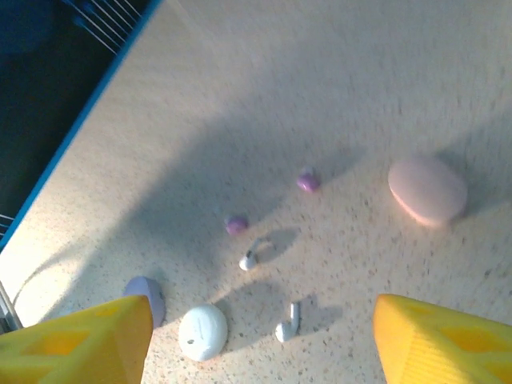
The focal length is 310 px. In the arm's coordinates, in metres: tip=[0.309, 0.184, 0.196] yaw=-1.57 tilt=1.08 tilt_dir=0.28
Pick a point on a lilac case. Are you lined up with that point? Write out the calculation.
Lilac case: at (158, 303)
Going straight down, the gripper lands at: (373, 355)
Offset right in the image ≈ -0.208 m
Offset up in the image ≈ 0.057 m
Image right, in the arm's axes = (cos(yaw), sin(yaw)) = (cos(-1.57), sin(-1.57)) = (0.001, -1.000)
Image up, in the arm's axes = (-sin(yaw), cos(yaw)) = (1.000, 0.001)
Move = offset right × image right + offset up × image up = -0.208 × (0.001, -1.000) + 0.057 × (1.000, 0.001) = (0.057, 0.208) m
Target = tip + move = (0.309, 0.184) + (0.057, 0.208) = (0.366, 0.392) m
Length of the move = √(0.057² + 0.208²) = 0.216 m
Lined up (within 0.02 m)? 0.216 ≥ 0.02, so no
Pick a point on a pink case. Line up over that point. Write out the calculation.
Pink case: at (429, 191)
Going straight down, the gripper lands at: (373, 355)
Offset right in the image ≈ 0.065 m
Offset up in the image ≈ 0.101 m
Image right, in the arm's axes = (cos(yaw), sin(yaw)) = (cos(-1.57), sin(-1.57)) = (0.001, -1.000)
Image up, in the arm's axes = (-sin(yaw), cos(yaw)) = (1.000, 0.001)
Move = offset right × image right + offset up × image up = 0.065 × (0.001, -1.000) + 0.101 × (1.000, 0.001) = (0.101, -0.065) m
Target = tip + move = (0.309, 0.184) + (0.101, -0.065) = (0.410, 0.119) m
Length of the move = √(0.101² + (-0.065)²) = 0.120 m
Lined up already (within 0.02 m)? 0.120 ≥ 0.02, so no
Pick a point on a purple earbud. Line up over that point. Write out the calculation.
Purple earbud: at (235, 224)
Going straight down, the gripper lands at: (373, 355)
Offset right in the image ≈ -0.111 m
Offset up in the image ≈ 0.124 m
Image right, in the arm's axes = (cos(yaw), sin(yaw)) = (cos(-1.57), sin(-1.57)) = (0.001, -1.000)
Image up, in the arm's axes = (-sin(yaw), cos(yaw)) = (1.000, 0.001)
Move = offset right × image right + offset up × image up = -0.111 × (0.001, -1.000) + 0.124 × (1.000, 0.001) = (0.124, 0.111) m
Target = tip + move = (0.309, 0.184) + (0.124, 0.111) = (0.433, 0.295) m
Length of the move = √(0.124² + 0.111²) = 0.166 m
Lined up already (within 0.02 m)? 0.166 ≥ 0.02, so no
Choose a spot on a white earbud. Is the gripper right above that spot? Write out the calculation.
White earbud: at (286, 326)
Going straight down, the gripper lands at: (373, 355)
Offset right in the image ≈ -0.064 m
Offset up in the image ≈ 0.024 m
Image right, in the arm's axes = (cos(yaw), sin(yaw)) = (cos(-1.57), sin(-1.57)) = (0.001, -1.000)
Image up, in the arm's axes = (-sin(yaw), cos(yaw)) = (1.000, 0.001)
Move = offset right × image right + offset up × image up = -0.064 × (0.001, -1.000) + 0.024 × (1.000, 0.001) = (0.024, 0.064) m
Target = tip + move = (0.309, 0.184) + (0.024, 0.064) = (0.333, 0.248) m
Length of the move = √(0.024² + 0.064²) = 0.068 m
Lined up (within 0.02 m)? 0.068 ≥ 0.02, so no
